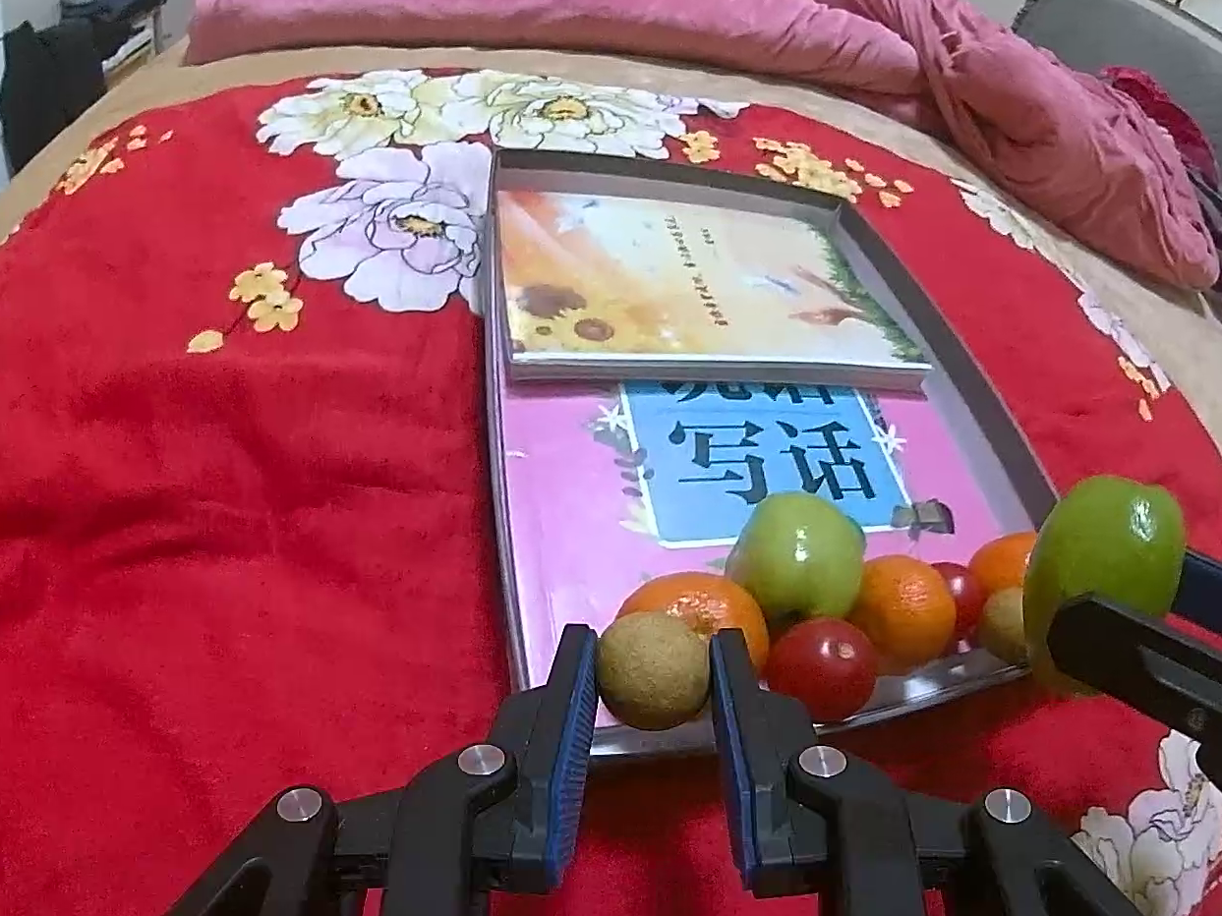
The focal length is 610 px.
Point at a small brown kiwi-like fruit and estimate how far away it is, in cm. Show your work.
Pixel: (652, 664)
Endpoints: (653, 611), (653, 730)
Apparent size = 730 - 611 = 119 px
Real size ~ 2.3 cm
Depth = focal length * real size / apparent size = 610 * 2.3 / 119 = 11.8 cm
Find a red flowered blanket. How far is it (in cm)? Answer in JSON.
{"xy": [193, 553], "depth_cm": 15.9}
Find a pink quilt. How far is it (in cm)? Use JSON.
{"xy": [854, 17], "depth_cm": 59.3}
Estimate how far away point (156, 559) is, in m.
0.15
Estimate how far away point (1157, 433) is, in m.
0.33
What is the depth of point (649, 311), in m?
0.25
